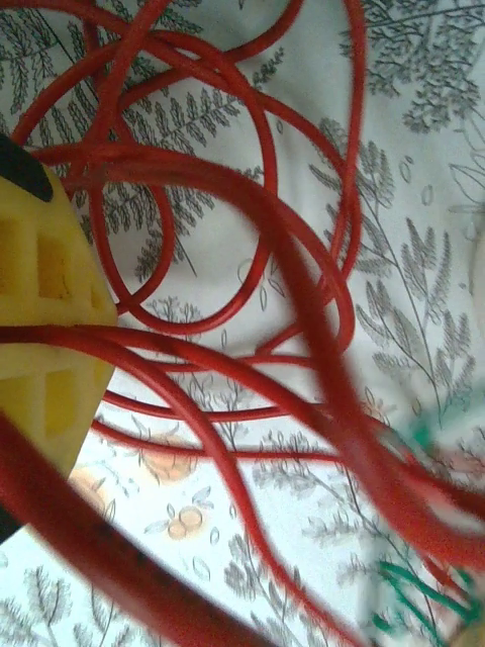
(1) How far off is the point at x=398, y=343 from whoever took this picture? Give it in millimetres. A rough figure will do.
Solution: About 129 millimetres.
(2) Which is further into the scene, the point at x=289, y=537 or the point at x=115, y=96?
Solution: The point at x=289, y=537.
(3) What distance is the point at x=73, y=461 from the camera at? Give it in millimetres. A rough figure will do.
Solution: About 68 millimetres.
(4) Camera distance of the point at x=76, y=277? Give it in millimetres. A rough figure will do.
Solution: About 72 millimetres.
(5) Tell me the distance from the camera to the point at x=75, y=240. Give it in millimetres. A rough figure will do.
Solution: About 71 millimetres.
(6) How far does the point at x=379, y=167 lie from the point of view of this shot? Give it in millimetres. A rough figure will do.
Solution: About 113 millimetres.
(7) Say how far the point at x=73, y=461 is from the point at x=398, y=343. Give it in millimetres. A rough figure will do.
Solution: About 103 millimetres.
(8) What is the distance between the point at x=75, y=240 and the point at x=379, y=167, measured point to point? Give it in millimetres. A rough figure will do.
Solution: About 87 millimetres.
